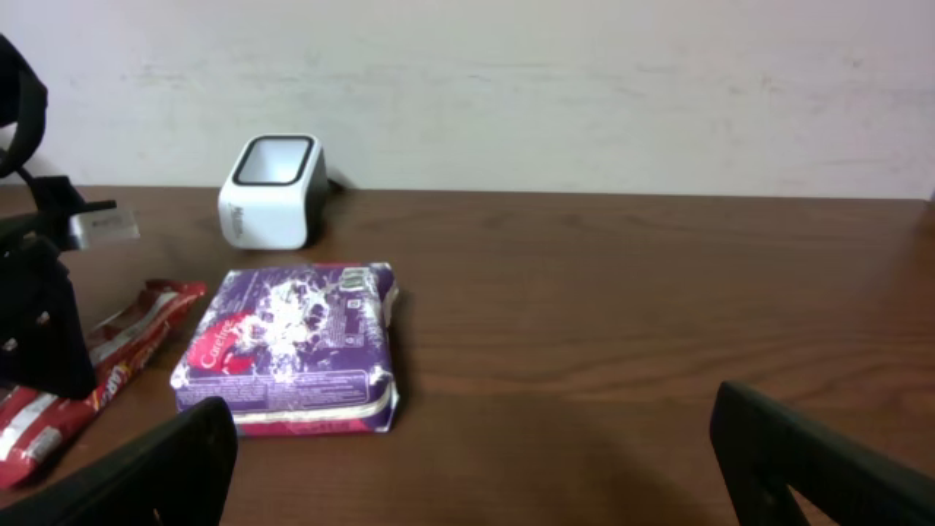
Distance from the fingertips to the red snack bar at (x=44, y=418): 305 millimeters.
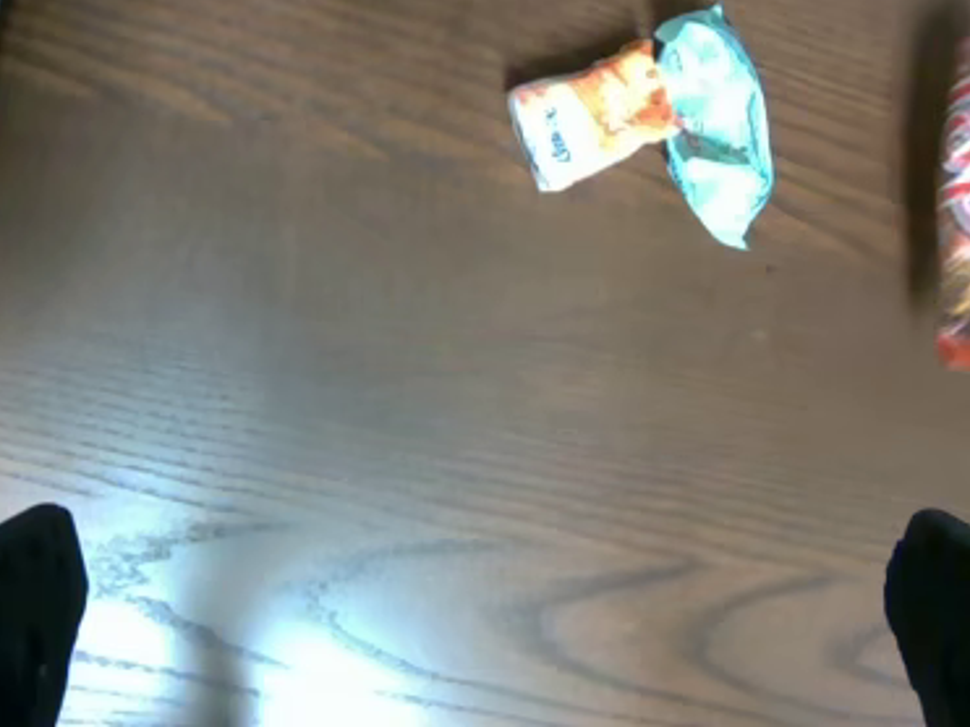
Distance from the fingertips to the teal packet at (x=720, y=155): 351 millimeters.
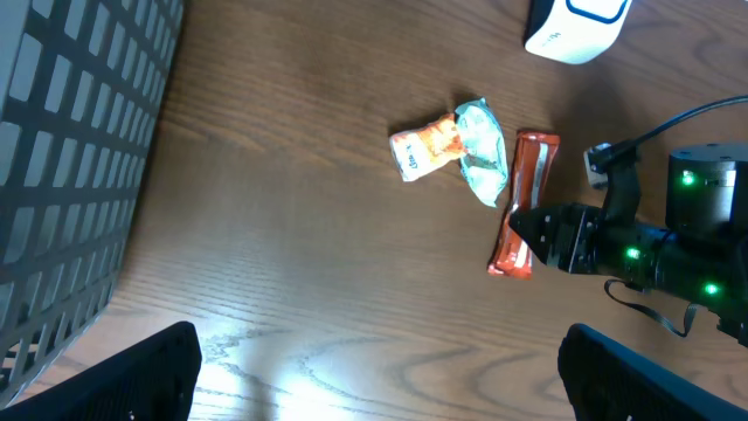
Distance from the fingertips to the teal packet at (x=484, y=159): 349 millimeters.
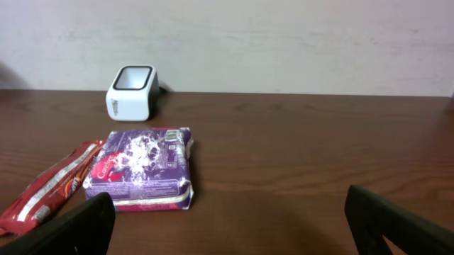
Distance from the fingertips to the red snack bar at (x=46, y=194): 296 millimeters.
